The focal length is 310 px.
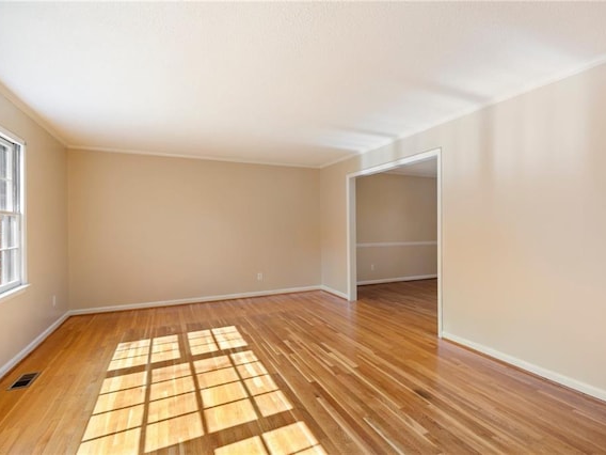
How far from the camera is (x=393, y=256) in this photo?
698 centimetres

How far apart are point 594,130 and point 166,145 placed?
4757 mm

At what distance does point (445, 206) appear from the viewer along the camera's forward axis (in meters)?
3.51

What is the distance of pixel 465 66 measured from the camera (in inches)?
91.2

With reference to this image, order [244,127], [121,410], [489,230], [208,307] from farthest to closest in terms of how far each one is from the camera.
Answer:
[208,307] → [244,127] → [489,230] → [121,410]

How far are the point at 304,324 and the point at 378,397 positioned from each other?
72.0 inches

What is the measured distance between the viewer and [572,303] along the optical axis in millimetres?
2403

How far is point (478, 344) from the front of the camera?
312 centimetres

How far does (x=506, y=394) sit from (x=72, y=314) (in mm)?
5332

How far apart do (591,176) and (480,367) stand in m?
1.79

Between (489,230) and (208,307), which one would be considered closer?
(489,230)

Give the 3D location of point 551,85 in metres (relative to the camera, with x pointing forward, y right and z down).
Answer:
(2.52, 2.03, -1.16)

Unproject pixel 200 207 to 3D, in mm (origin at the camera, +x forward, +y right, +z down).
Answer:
(5238, -1757, -337)

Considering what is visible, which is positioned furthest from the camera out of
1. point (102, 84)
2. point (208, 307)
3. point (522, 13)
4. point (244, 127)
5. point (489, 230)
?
point (208, 307)

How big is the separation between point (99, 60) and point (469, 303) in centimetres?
389

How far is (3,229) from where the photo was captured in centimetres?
282

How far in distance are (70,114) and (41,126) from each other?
571mm

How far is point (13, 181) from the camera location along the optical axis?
297 centimetres

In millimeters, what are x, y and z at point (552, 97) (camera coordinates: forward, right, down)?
(2516, 2040, -1062)

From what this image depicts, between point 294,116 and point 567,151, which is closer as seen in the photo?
point 567,151

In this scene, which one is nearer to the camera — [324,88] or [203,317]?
[324,88]

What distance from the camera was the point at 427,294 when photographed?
5.73 meters

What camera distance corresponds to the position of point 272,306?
495 centimetres
